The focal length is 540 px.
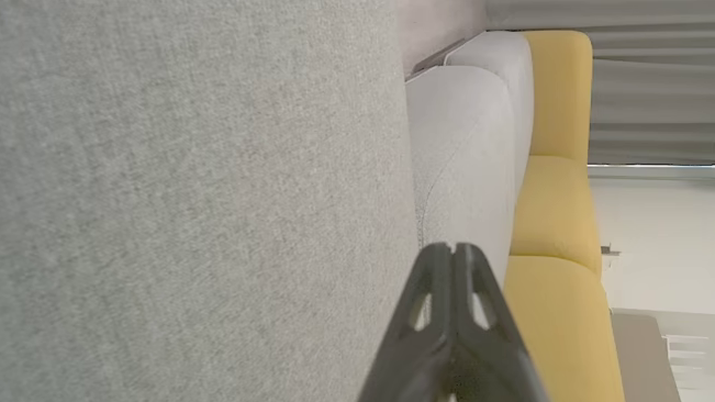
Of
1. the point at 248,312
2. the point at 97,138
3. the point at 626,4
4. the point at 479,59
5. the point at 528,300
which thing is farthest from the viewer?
the point at 626,4

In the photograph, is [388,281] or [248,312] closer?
[248,312]

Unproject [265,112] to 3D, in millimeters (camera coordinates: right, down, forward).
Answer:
(-32, -31, 199)

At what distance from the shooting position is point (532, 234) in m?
1.820

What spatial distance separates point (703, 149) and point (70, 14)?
393.1 centimetres

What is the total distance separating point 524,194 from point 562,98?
0.780 metres

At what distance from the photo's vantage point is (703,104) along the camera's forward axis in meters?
3.176

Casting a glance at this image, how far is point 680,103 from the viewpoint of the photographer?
322.2 centimetres

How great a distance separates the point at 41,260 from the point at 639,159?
3.857 m

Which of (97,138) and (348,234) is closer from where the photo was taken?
(97,138)

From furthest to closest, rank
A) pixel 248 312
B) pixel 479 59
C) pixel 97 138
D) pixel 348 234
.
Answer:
pixel 479 59 → pixel 348 234 → pixel 248 312 → pixel 97 138

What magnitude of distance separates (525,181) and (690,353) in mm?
972

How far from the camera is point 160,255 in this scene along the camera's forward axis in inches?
6.15

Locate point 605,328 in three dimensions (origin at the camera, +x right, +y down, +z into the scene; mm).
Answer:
(665, 346, 1356)

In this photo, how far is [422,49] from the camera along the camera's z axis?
1.909 meters

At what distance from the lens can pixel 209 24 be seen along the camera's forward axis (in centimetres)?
17.2

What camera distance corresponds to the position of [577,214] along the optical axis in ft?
6.502

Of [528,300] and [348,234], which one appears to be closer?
[348,234]

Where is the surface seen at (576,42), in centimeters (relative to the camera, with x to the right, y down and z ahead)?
(109.6, -80.5, 259.4)

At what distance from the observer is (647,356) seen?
1646 mm

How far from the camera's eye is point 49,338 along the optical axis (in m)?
0.128

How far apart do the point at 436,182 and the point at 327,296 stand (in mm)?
477

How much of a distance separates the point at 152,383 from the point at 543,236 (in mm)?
1787
